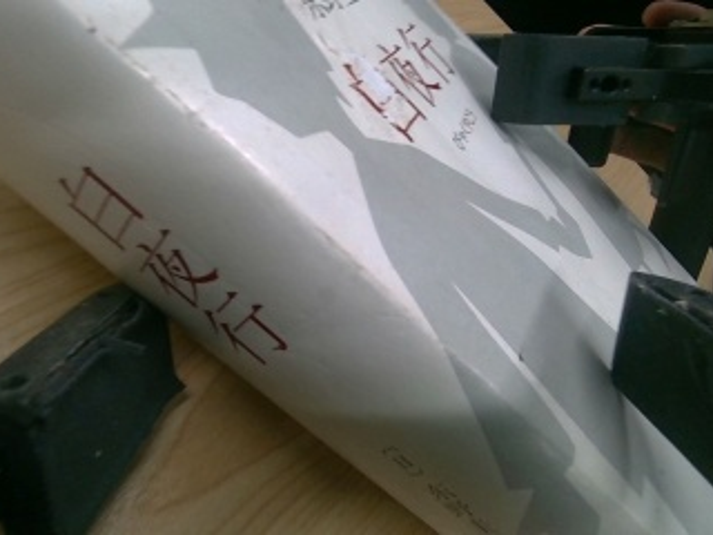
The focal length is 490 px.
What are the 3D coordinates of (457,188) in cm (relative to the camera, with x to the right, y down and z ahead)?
(1.9, -1.5, 9.0)

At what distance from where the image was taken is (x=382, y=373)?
66 millimetres

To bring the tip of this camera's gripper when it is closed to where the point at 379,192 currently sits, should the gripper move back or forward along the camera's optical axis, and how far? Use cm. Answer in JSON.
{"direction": "back", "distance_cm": 4.0}

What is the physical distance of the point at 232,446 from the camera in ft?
0.327

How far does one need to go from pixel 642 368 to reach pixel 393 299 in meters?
0.049

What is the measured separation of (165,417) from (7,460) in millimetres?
41

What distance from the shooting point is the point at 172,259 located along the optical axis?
0.064 m

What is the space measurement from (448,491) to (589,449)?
23mm

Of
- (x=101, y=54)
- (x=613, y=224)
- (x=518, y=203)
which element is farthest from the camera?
(x=613, y=224)

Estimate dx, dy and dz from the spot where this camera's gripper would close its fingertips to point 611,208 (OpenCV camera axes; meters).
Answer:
(0.076, -0.026, 0.043)

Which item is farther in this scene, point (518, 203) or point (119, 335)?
point (518, 203)

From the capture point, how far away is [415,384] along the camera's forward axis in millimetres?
67

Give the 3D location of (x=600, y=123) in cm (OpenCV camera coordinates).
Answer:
(6.2, -3.7, 12.5)

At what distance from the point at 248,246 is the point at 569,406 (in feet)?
0.185

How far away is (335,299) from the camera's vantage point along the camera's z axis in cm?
6.3

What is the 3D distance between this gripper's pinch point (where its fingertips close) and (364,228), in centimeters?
4.9

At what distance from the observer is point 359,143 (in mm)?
77

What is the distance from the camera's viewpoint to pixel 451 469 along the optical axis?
7.3 centimetres

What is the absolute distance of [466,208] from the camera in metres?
0.089

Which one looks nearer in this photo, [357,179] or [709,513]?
[357,179]

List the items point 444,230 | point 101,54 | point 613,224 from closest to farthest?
point 101,54 < point 444,230 < point 613,224

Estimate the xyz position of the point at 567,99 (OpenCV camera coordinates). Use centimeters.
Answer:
(5.1, -4.1, 11.9)

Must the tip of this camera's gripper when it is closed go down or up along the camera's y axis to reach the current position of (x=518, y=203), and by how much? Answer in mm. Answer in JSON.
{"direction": "up", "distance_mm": 21}

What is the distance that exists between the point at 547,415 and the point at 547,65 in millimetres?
82

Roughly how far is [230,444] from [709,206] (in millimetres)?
167

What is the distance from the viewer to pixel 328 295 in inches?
2.47

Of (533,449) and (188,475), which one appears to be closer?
(533,449)
